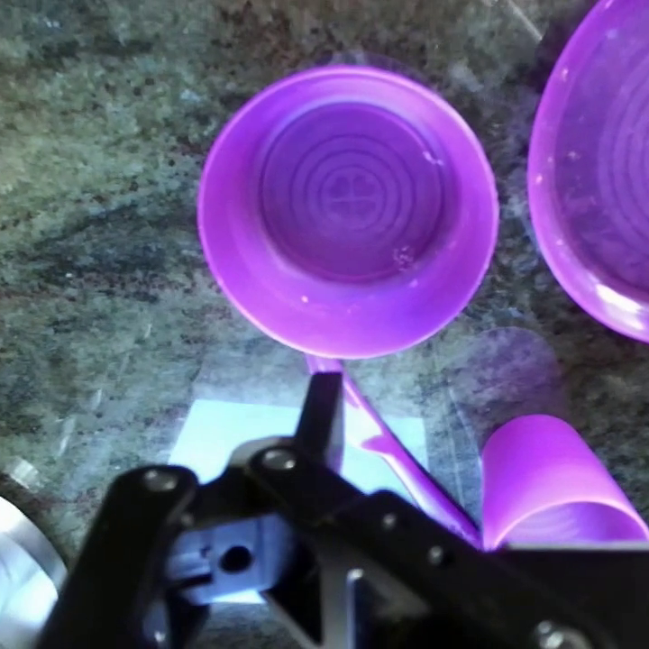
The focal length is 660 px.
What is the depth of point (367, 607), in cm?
10.1
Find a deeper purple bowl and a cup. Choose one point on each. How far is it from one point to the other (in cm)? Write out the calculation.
Deeper purple bowl: pixel (348, 199), depth ≈ 30.3 cm
Cup: pixel (556, 503), depth ≈ 28.0 cm
Offset across the image ≈ 16.1 cm
Depth offset = 30.3 - 28.0 = 2.3 cm
Straight-line distance = √(offset across the image² + depth offset²) = √(16.1² + 2.3²) = 16.3 cm
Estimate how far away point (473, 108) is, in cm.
29.2
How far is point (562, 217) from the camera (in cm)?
31.2
